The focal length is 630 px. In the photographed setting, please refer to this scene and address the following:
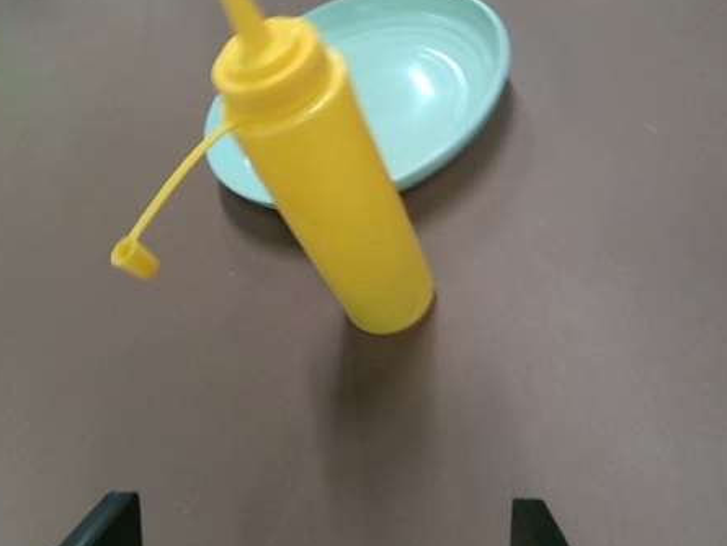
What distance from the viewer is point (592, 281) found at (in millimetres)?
287

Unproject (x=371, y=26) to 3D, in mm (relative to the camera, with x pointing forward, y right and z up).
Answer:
(445, 6, 173)

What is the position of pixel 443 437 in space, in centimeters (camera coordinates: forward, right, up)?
(26.7, 3.4, -7.0)

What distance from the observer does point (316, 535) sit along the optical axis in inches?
10.26

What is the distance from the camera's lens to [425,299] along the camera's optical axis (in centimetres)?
29.9

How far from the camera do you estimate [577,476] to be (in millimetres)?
240

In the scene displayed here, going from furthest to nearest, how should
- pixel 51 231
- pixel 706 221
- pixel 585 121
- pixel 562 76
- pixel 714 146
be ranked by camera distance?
pixel 51 231 > pixel 562 76 > pixel 585 121 > pixel 714 146 > pixel 706 221

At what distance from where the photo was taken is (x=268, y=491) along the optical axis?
280mm

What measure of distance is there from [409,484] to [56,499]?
0.605 ft

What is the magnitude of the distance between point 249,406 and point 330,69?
17.3cm

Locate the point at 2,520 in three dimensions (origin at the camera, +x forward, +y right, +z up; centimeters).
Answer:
(32.1, -18.4, -12.6)

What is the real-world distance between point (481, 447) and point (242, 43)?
0.18 metres

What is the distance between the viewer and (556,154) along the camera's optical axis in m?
0.34

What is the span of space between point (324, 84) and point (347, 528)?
0.17 m

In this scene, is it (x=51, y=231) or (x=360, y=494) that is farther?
(x=51, y=231)

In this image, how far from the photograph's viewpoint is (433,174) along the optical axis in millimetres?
359

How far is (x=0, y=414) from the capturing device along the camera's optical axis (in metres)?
0.36

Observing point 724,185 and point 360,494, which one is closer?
point 360,494

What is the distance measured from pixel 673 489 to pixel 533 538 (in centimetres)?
13.1

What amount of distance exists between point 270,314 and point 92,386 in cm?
11.0

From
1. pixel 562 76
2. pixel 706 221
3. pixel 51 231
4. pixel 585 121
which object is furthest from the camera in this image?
pixel 51 231

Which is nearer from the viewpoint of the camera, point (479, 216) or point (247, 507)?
point (247, 507)

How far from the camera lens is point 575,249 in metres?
0.30
